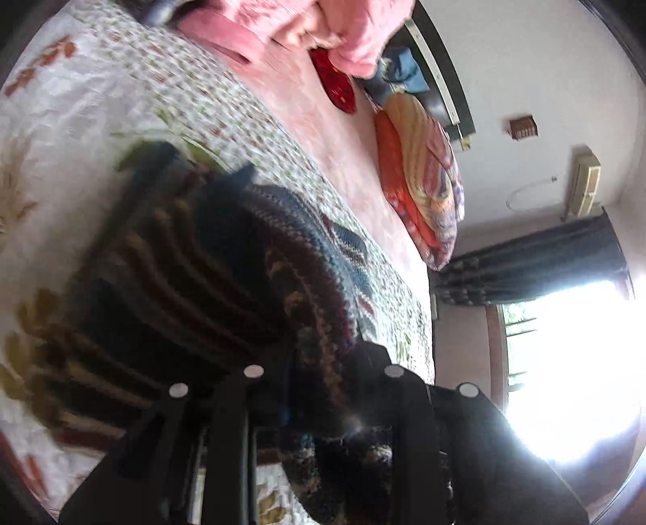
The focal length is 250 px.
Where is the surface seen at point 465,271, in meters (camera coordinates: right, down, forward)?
(1.581, 0.066, 2.456)

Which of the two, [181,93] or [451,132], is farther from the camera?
[451,132]

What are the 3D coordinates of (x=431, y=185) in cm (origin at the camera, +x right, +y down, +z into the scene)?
(31.9, -23.7, 66.4)

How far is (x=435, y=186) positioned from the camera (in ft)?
2.165

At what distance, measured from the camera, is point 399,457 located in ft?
0.144

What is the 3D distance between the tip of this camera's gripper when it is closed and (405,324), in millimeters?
553

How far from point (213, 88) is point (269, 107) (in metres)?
0.118

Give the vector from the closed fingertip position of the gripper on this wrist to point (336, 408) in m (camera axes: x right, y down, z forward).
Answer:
(0.005, 0.015, -0.054)

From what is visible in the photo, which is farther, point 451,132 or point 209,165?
point 451,132

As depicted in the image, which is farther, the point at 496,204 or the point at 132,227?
the point at 496,204

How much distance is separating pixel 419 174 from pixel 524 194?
218.8cm

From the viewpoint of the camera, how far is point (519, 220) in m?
2.195

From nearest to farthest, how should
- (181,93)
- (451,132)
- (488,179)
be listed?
(181,93), (451,132), (488,179)

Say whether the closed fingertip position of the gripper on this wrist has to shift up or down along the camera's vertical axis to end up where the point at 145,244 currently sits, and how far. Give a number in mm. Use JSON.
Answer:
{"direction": "up", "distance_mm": 50}

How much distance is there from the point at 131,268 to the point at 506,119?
2226mm

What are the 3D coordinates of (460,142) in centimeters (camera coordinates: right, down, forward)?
(106.9, -96.2, 156.1)

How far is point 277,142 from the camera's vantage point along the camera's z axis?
1.074 ft

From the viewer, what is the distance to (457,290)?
2374 millimetres

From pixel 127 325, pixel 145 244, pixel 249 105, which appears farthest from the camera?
pixel 249 105

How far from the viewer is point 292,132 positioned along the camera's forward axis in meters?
0.377

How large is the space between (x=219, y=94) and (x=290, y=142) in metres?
0.145

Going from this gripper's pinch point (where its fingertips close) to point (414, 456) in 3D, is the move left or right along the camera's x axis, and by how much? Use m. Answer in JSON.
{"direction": "right", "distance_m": 0.022}

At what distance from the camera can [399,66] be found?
0.866 m

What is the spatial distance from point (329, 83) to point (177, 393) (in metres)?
0.766

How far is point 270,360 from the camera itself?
0.267ft

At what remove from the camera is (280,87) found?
37.5 cm

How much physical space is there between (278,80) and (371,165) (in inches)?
16.20
